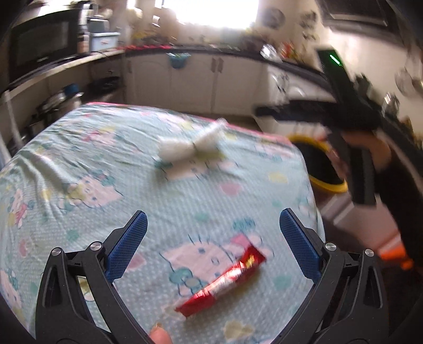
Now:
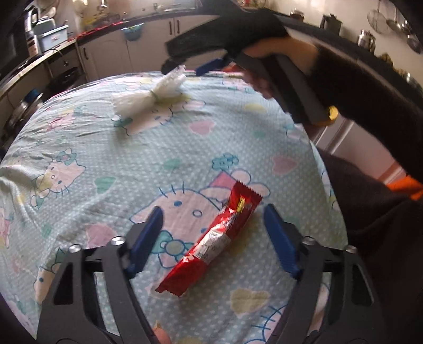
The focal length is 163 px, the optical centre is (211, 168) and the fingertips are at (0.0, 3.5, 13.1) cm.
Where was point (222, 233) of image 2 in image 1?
[231, 279]
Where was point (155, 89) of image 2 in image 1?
[198, 142]
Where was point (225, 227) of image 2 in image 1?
[235, 276]
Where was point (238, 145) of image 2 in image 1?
[257, 211]
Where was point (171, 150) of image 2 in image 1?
[202, 204]
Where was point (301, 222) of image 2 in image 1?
[292, 281]
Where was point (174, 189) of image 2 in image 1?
[201, 238]
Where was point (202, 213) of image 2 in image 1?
[219, 262]
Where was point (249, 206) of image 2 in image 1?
[256, 263]
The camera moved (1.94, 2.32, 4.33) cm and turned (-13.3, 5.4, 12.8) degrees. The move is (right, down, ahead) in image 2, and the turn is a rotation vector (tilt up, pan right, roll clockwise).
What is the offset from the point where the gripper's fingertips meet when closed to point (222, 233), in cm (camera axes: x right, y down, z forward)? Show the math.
Match in image 1: (231, 279)
Lens distortion: too large to triangulate
Depth ≈ 11.5 cm
Right of the camera ≈ 0.8 cm
Down from the camera ≈ 4.8 cm
Offset = (right, down, depth) − fingertips = (0.8, 4.8, 11.5) − (0.0, 3.5, 13.1) = (0.8, 1.3, -1.6) cm
Between the fingers? yes
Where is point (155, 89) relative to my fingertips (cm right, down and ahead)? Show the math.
Match in image 1: (198, 142)
Lens distortion: too large to triangulate
Depth ≈ 22.5 cm
Right of the camera ≈ -8.7 cm
Down from the camera ≈ -12.5 cm
Offset = (right, down, depth) − fingertips = (-8.7, -12.5, 22.5) − (0.0, 3.5, 13.1) = (-8.7, -16.0, 9.4) cm
Between the fingers? no
